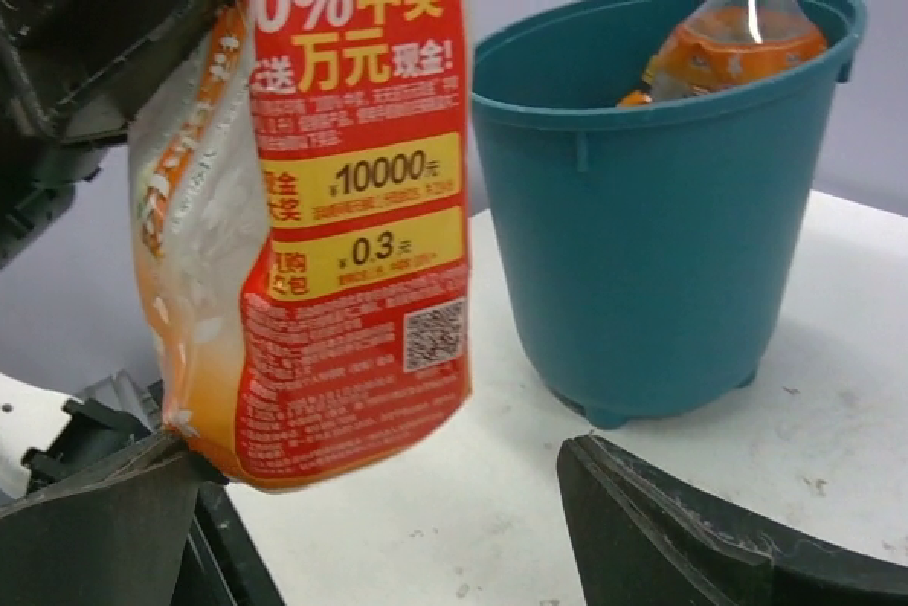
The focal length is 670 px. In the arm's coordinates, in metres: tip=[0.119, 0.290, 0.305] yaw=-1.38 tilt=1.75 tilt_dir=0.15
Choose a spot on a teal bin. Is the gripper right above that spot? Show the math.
Teal bin: at (649, 197)
Spot straight below the gripper: (377, 446)
Gap right in the image: about 0.133 m
Gap up in the image: about 0.248 m
Image right, in the arm's axes = (cos(yaw), sin(yaw)) = (cos(-1.38), sin(-1.38)) = (0.190, -0.982)
Image up, in the arm's axes = (-sin(yaw), cos(yaw)) = (0.982, 0.190)
Move = gap right * image right + gap up * image up = 0.133 * (0.190, -0.982) + 0.248 * (0.982, 0.190) = (0.269, -0.083) m
New position = tip + move = (0.119, 0.290) + (0.269, -0.083) = (0.388, 0.207) m
Length of the move = sqrt(0.269^2 + (-0.083)^2) = 0.282 m
Lined up (within 0.02 m)? 0.282 >= 0.02, so no
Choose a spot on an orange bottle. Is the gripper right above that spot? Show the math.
Orange bottle: at (743, 38)
Spot straight below the gripper: (377, 446)
Gap right in the image: about 0.210 m
Gap up in the image: about 0.320 m
Image right, in the arm's axes = (cos(yaw), sin(yaw)) = (cos(-1.38), sin(-1.38)) = (0.190, -0.982)
Image up, in the arm's axes = (-sin(yaw), cos(yaw)) = (0.982, 0.190)
Move = gap right * image right + gap up * image up = 0.210 * (0.190, -0.982) + 0.320 * (0.982, 0.190) = (0.354, -0.145) m
New position = tip + move = (0.119, 0.290) + (0.354, -0.145) = (0.473, 0.145) m
Length of the move = sqrt(0.354^2 + (-0.145)^2) = 0.383 m
Lined up (within 0.02 m)? 0.383 >= 0.02, so no
